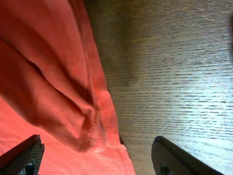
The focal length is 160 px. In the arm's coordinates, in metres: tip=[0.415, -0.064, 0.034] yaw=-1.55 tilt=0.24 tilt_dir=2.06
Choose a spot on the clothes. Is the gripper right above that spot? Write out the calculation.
Clothes: at (13, 69)
Spot straight below the gripper: (108, 101)
Offset right in the image: about -0.079 m
Offset up in the image: about 0.021 m
Image right, in the arm's axes = (cos(yaw), sin(yaw)) = (cos(-1.55), sin(-1.55)) = (0.021, -1.000)
Image up, in the arm's axes = (-sin(yaw), cos(yaw)) = (1.000, 0.021)
Move = offset right * image right + offset up * image up = -0.079 * (0.021, -1.000) + 0.021 * (1.000, 0.021) = (0.019, 0.079) m
Target = tip + move = (0.415, -0.064) + (0.019, 0.079) = (0.434, 0.015) m
Length of the move = sqrt(0.019^2 + 0.079^2) = 0.081 m
Lined up (within 0.02 m)? 0.081 >= 0.02, so no
